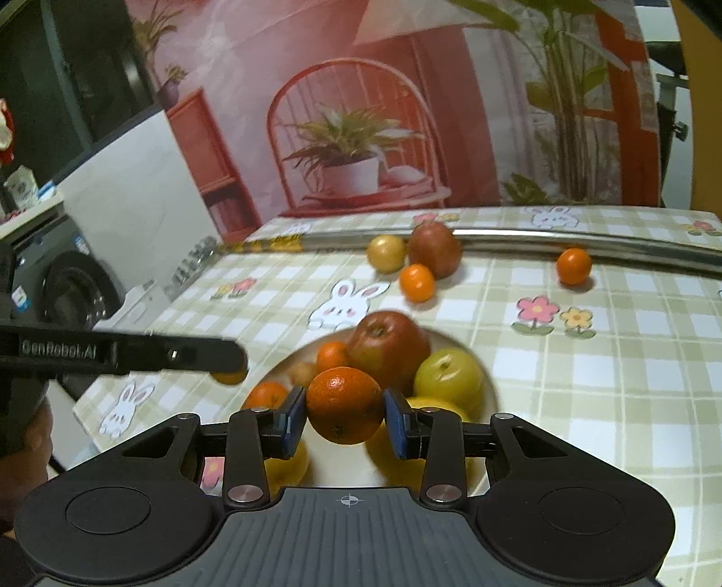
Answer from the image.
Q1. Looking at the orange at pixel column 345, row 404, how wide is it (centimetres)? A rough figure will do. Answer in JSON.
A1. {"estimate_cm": 3}

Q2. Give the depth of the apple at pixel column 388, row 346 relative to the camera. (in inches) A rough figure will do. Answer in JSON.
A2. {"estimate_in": 9}

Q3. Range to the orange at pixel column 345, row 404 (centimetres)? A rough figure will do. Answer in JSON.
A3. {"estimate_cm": 12}

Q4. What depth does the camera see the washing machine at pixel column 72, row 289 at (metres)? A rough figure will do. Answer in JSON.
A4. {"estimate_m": 1.20}

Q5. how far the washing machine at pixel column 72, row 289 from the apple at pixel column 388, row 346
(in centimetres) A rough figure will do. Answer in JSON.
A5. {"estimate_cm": 164}

